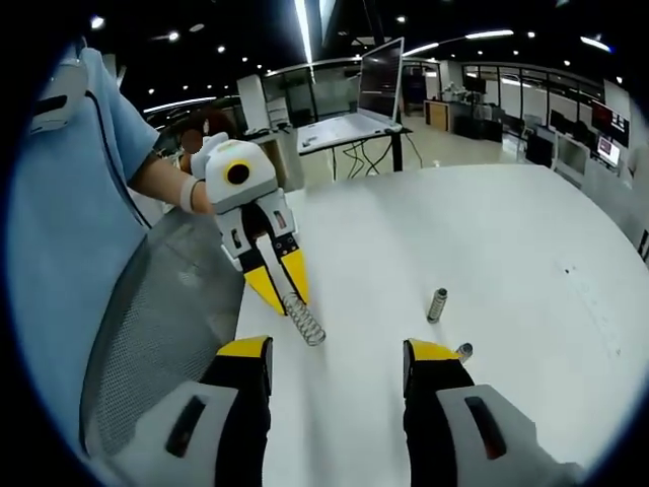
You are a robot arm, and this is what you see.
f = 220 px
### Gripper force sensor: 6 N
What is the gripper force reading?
6 N

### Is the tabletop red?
No, it's white.

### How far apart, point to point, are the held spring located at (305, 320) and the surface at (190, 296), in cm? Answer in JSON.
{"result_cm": 22.6}

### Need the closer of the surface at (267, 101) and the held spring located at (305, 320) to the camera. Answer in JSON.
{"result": "held spring located at (305, 320)"}

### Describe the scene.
A white table stands in a large office-like room with a dark ceiling and bright lights. A person in a blue top operates a grey and yellow gripper at the left, and small metal items lie on the table. A laptop sits open on a stand behind it.

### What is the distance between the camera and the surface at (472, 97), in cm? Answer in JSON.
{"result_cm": 314.6}

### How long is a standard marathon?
About 42.2 kilometres

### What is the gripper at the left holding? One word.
Spring

